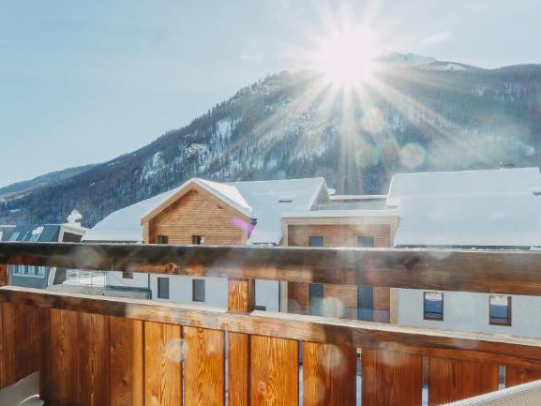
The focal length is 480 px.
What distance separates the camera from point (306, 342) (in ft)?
5.11

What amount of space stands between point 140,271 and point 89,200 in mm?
21312

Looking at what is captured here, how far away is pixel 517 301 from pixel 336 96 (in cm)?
1688

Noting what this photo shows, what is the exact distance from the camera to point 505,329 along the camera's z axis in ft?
41.2

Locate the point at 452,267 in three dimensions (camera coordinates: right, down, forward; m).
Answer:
(0.49, 0.18, 1.31)

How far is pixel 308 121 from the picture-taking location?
26.3 m

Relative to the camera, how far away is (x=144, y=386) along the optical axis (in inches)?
74.9

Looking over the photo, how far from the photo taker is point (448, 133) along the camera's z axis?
71.5 feet

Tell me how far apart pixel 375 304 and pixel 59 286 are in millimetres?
10912

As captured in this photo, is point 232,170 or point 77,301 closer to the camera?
point 77,301

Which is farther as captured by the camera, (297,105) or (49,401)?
(297,105)

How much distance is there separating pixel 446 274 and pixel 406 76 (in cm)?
2491

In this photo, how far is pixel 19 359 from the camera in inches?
90.2

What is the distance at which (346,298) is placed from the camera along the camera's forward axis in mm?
14201

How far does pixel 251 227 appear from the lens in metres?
17.6

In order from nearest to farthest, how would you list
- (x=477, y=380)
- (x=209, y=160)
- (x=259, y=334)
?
(x=477, y=380)
(x=259, y=334)
(x=209, y=160)

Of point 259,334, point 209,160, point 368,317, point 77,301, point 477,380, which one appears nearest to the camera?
point 477,380

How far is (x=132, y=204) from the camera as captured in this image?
73.8ft

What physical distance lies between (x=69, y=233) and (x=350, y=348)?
22478 millimetres

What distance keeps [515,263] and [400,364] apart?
17.3 inches

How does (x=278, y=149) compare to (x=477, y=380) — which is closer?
(x=477, y=380)

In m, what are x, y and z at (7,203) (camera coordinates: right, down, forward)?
(-11.82, 0.02, 21.29)

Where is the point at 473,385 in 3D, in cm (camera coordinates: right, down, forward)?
(56, 51, 133)
